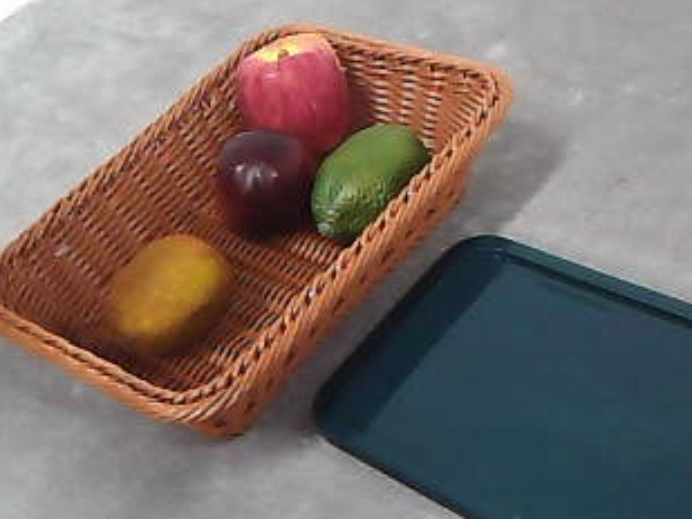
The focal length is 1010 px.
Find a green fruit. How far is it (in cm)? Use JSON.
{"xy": [366, 173], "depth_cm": 55.0}
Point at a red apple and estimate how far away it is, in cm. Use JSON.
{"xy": [290, 79], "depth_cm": 59.5}
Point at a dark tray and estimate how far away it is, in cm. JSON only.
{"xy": [679, 453], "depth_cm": 46.5}
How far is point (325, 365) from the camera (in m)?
0.548
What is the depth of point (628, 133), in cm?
62.0
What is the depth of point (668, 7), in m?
0.696
